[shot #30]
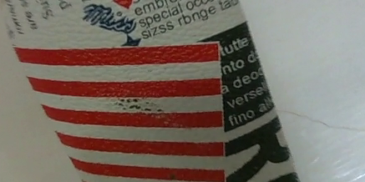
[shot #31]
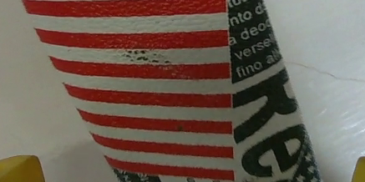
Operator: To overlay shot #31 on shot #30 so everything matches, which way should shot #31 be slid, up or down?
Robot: Down.
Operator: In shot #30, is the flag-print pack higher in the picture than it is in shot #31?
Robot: No.
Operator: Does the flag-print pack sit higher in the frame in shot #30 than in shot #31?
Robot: No.
